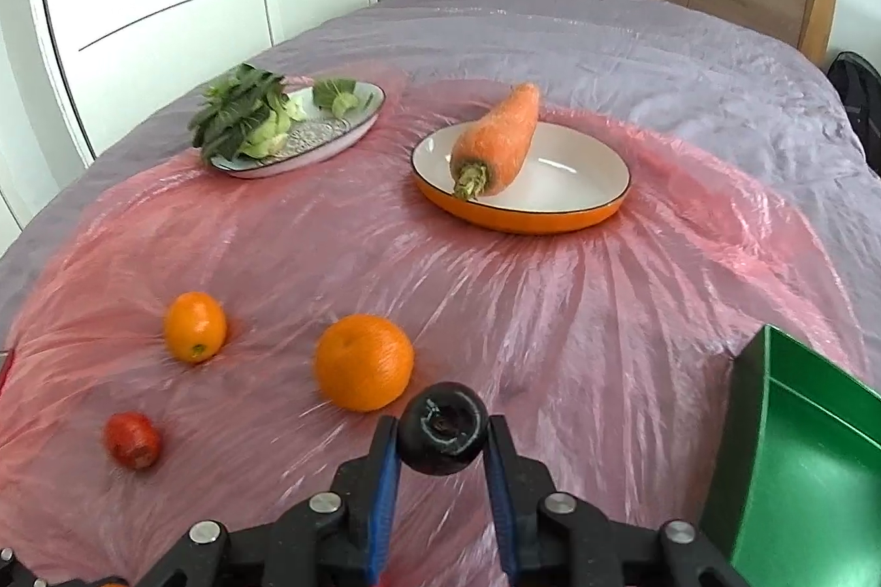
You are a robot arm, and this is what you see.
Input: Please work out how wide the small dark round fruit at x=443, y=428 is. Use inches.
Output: 1.0
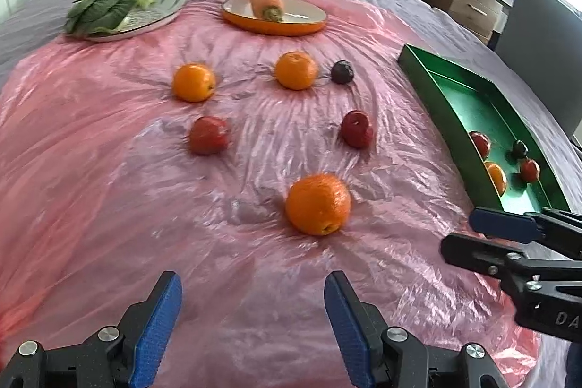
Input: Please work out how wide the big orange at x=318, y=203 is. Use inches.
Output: 1.8
